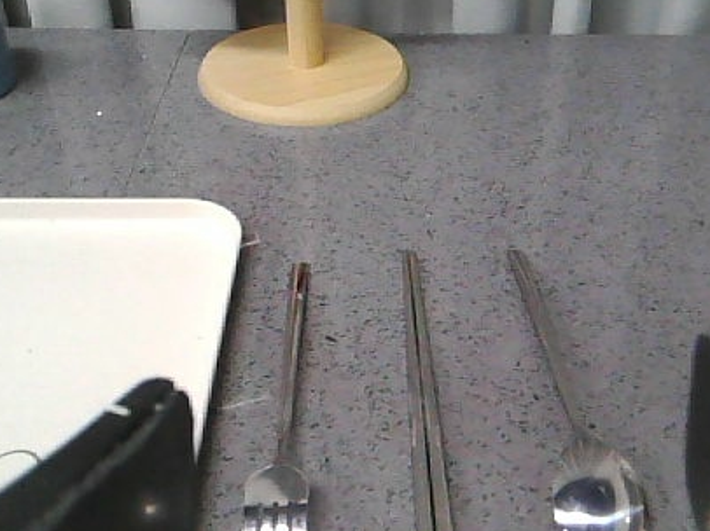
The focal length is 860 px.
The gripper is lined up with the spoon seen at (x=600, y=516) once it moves six centimetres right and sixteen centimetres down.
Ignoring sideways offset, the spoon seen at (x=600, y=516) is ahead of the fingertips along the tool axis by seventeen centimetres.
